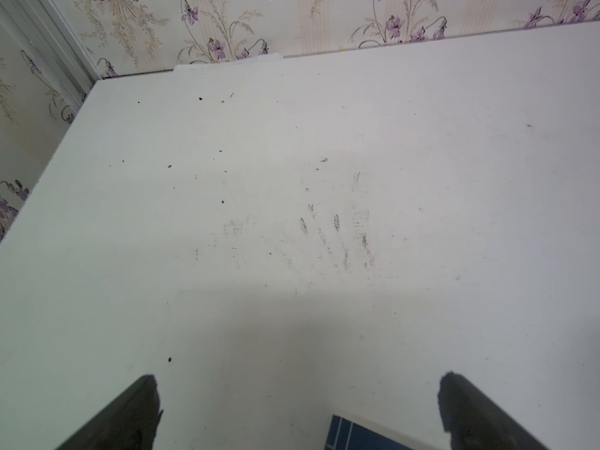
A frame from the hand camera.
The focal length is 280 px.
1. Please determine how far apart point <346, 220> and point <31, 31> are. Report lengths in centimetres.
42.4 centimetres
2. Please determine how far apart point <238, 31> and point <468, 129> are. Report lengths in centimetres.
30.3 centimetres
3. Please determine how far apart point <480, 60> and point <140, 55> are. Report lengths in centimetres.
42.6 centimetres
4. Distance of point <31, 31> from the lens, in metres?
0.339 metres
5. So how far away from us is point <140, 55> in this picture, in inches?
15.4 inches
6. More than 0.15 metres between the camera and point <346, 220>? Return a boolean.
true
